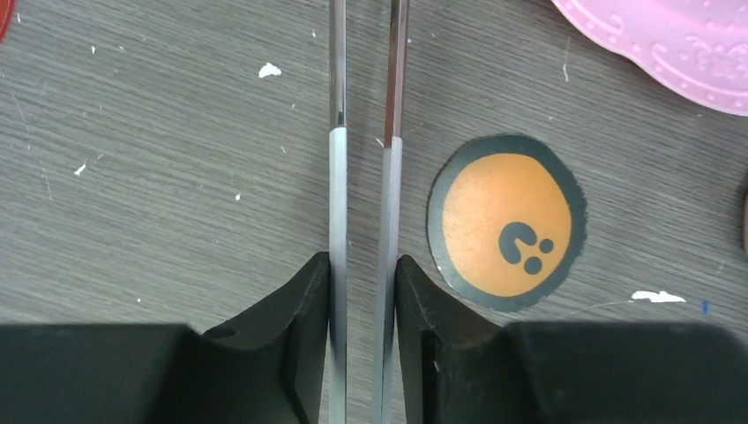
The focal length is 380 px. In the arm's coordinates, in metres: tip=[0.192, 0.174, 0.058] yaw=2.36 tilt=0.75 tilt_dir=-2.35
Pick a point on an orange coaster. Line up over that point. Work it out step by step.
Orange coaster: at (507, 205)
Going straight down, the gripper lands at: (363, 240)
Offset right in the picture ≈ 0.074 m
Offset up in the picture ≈ 0.018 m
Picture right, in the arm's axes = (cos(yaw), sin(yaw)) = (cos(2.36), sin(2.36)) = (-0.710, 0.704)
Picture up, in the arm's axes = (-sin(yaw), cos(yaw)) = (-0.704, -0.710)
Move = offset right × picture right + offset up × picture up = 0.074 × (-0.710, 0.704) + 0.018 × (-0.704, -0.710) = (-0.065, 0.039) m
Target = tip + move = (0.192, 0.174) + (-0.065, 0.039) = (0.127, 0.213) m
Length of the move = √((-0.065)² + 0.039²) = 0.076 m
Lined up before moving (within 0.02 m)? 0.076 ≥ 0.02, so no
